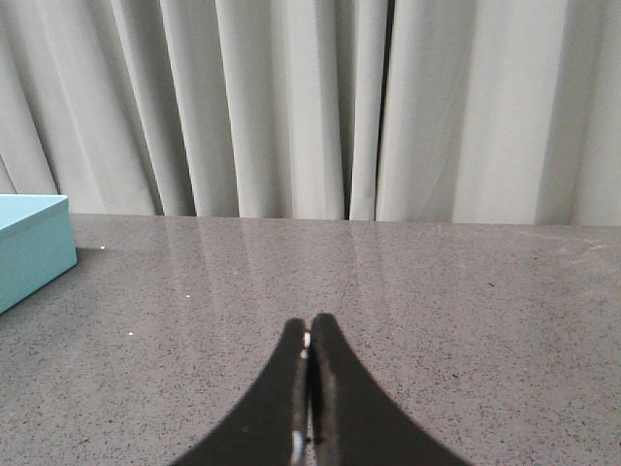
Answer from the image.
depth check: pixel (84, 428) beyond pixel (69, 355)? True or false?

false

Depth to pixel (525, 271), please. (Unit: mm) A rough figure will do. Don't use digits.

five hundred eighty-nine millimetres

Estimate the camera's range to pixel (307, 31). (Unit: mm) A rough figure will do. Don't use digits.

six hundred eighty-eight millimetres

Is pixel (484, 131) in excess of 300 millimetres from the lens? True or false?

true

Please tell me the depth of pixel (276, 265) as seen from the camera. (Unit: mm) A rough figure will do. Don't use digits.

six hundred fifty-three millimetres

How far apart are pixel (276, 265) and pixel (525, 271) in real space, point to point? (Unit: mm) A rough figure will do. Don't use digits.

three hundred sixteen millimetres

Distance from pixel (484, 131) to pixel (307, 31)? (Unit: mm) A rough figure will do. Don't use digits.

two hundred ninety-six millimetres

